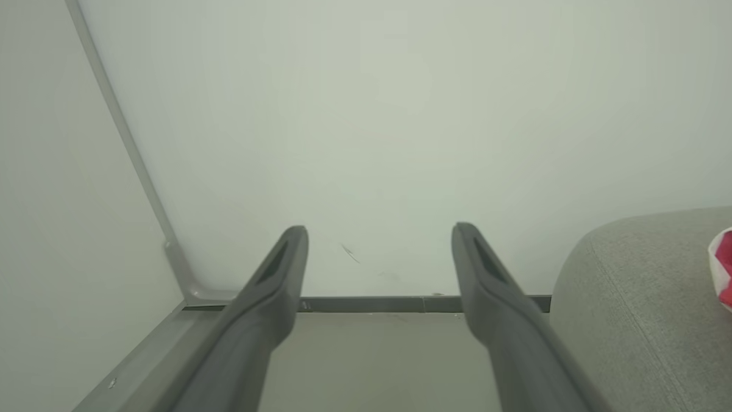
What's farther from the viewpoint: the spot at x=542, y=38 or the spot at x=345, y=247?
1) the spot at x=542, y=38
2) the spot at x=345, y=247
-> 2) the spot at x=345, y=247
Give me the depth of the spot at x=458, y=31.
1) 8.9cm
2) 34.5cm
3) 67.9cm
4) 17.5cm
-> 3) 67.9cm
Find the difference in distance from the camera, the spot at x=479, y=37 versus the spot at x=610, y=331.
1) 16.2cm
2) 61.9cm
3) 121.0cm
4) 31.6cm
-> 4) 31.6cm
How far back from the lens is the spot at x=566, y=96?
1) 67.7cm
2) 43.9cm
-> 1) 67.7cm
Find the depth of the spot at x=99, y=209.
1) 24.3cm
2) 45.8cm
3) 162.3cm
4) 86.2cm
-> 4) 86.2cm
